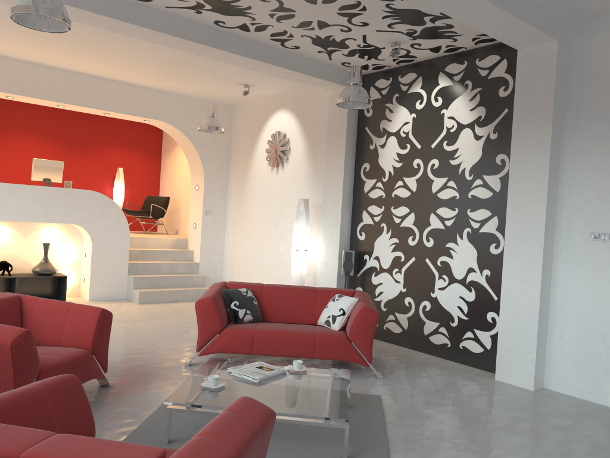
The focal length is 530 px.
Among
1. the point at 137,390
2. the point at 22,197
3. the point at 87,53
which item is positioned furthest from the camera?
the point at 22,197

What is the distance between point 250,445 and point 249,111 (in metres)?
7.98

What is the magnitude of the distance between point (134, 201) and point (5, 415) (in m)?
10.2

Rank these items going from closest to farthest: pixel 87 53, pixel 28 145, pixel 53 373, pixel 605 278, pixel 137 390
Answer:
pixel 53 373
pixel 137 390
pixel 605 278
pixel 87 53
pixel 28 145

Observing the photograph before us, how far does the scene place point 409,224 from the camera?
21.3 ft

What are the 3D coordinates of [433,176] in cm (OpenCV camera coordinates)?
(152, -62, 623)

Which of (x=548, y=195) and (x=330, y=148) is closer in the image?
(x=548, y=195)

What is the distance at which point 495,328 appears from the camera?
555 cm

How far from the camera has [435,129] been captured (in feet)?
20.5

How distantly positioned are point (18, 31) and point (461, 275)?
5901 mm

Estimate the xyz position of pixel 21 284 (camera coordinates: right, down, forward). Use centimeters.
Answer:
(-433, 85, 808)

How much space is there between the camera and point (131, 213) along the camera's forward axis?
35.1ft

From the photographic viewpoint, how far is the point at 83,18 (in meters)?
5.13

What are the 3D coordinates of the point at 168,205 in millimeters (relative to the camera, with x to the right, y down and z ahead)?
(-2869, -494, 11085)

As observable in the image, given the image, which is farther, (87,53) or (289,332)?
(87,53)

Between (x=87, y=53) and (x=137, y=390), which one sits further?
(x=87, y=53)

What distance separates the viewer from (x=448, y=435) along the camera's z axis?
380 centimetres

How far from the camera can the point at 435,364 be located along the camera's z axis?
578cm

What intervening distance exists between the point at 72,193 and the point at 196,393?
5628 millimetres

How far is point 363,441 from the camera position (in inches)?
140

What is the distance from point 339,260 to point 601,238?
3.28 meters

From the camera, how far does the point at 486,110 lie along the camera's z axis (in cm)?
573

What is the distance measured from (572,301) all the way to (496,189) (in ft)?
4.46
